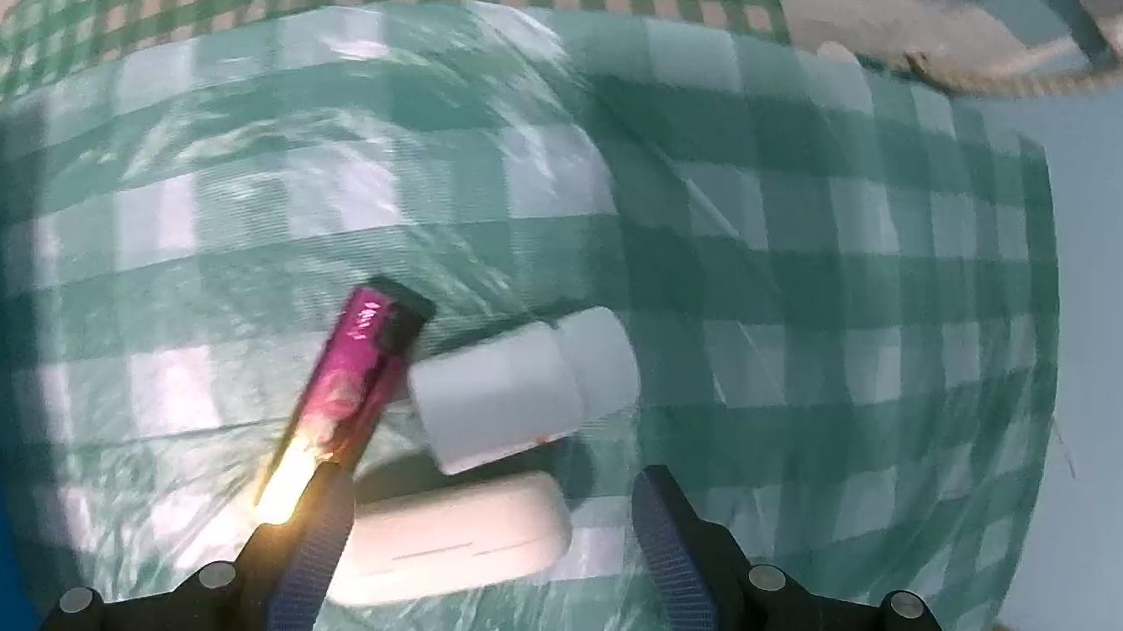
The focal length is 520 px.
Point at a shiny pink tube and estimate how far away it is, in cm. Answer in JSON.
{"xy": [355, 387], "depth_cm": 14.3}
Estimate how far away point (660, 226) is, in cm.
15.6
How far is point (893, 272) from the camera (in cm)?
16.2
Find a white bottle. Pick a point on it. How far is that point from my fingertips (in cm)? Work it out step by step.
Where the fingertips would meet: pixel (498, 485), depth ≈ 12.9 cm
White bottle: pixel (523, 387), depth ≈ 12.6 cm
Forward = object depth - fingertip depth = 12.6 - 12.9 = -0.3 cm
Right of the fingertips ≈ 0.6 cm
Down from the fingertips ≈ -2.6 cm
Distance = √(forward² + right² + down²) = √((-0.3)² + 0.6² + (-2.6)²) = 2.7 cm
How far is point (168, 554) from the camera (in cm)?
15.0
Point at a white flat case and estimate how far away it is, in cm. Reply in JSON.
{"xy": [455, 546], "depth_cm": 12.3}
